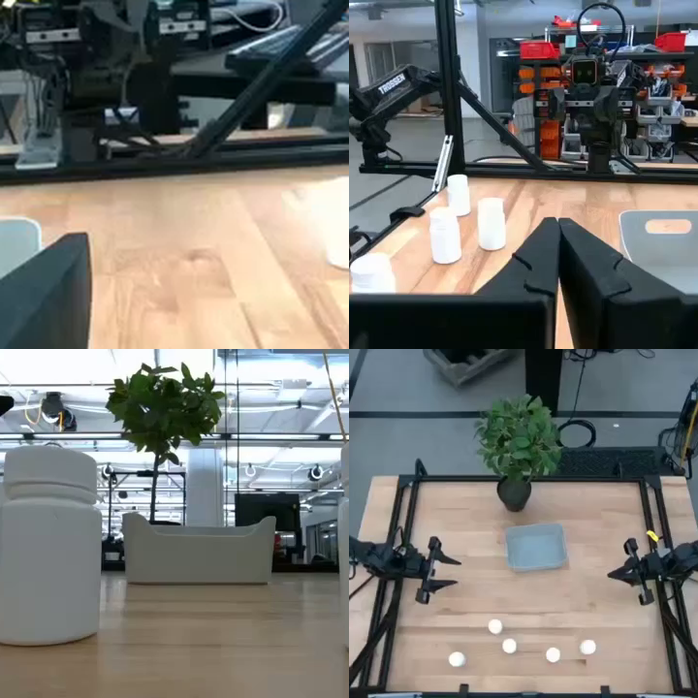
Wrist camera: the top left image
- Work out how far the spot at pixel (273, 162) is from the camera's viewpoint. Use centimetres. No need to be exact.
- 74 cm
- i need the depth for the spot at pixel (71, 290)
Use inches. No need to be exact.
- 4 in
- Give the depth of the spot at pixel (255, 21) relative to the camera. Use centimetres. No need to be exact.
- 134 cm
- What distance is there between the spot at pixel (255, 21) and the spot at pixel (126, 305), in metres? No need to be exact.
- 1.00 m
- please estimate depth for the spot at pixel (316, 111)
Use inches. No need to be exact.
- 40 in
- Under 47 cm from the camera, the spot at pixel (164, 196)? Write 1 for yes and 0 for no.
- 0
